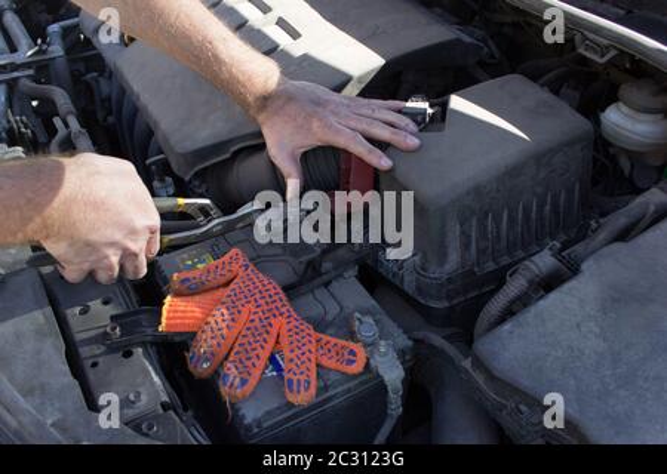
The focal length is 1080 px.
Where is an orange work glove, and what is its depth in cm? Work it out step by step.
Location: (251, 331)
Edge pixels: (171, 288), (354, 374)
Apparent span = √((354 - 171)² + (374 - 288)²) = 202 px
True span ≈ 20.7 cm
Depth = focal length × true span / apparent span = 1080 × 20.7 / 202 = 110.7 cm
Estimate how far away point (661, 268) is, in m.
1.086
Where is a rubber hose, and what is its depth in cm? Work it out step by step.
Location: (506, 299)
Edge pixels: (475, 338), (531, 270)
Apparent span = √((531 - 475)² + (338 - 270)²) = 88 px
True span ≈ 9.3 cm
Depth = focal length × true span / apparent span = 1080 × 9.3 / 88 = 114.1 cm
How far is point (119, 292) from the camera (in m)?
1.195
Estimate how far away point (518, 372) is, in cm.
102.3
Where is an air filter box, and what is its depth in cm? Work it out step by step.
Location: (489, 188)
Edge pixels: (412, 295), (555, 97)
Apparent span = √((555 - 412)² + (295 - 97)²) = 244 px
True span ≈ 27.0 cm
Depth = focal length × true span / apparent span = 1080 × 27.0 / 244 = 119.5 cm
